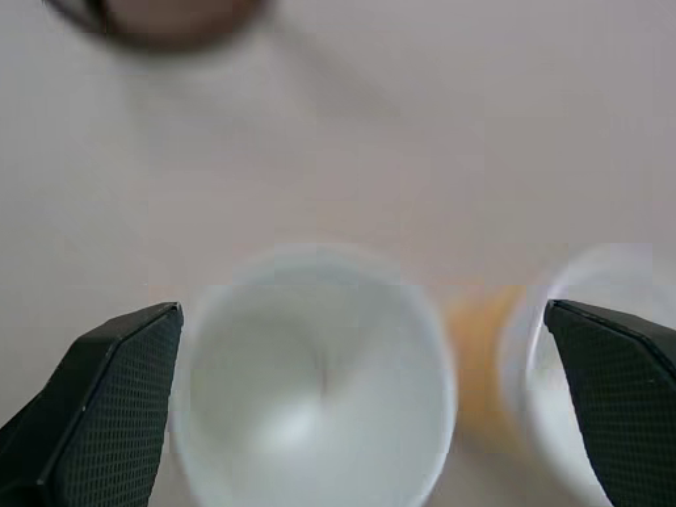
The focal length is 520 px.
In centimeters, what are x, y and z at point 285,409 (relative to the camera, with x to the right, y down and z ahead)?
(-2.0, 6.1, 20.0)

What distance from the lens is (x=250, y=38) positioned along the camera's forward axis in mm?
229

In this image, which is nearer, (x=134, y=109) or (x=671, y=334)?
(x=671, y=334)

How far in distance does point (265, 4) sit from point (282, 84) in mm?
38

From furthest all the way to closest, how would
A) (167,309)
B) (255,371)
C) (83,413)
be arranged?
(255,371) > (167,309) > (83,413)

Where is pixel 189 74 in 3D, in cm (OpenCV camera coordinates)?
(-6.3, -7.6, 21.6)

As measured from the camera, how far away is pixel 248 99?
22.5 centimetres

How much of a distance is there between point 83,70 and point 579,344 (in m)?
0.202

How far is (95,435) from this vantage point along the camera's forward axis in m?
0.063

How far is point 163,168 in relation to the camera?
207 mm

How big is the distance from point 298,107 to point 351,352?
4.34 inches

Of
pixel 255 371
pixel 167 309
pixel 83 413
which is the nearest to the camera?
pixel 83 413

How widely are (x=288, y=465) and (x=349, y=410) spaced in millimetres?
32

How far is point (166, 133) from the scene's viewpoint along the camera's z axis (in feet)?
0.687

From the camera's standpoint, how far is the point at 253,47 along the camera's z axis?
0.229 metres

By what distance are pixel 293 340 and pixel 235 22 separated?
0.460 feet

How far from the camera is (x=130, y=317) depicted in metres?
0.090

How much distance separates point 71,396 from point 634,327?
8.3 centimetres

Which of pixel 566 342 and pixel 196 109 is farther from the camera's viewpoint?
pixel 196 109

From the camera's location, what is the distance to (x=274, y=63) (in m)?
0.232

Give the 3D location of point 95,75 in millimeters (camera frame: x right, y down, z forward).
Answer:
(-98, -72, 204)

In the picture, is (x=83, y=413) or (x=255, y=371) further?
(x=255, y=371)

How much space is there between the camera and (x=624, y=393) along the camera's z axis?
3.15 inches
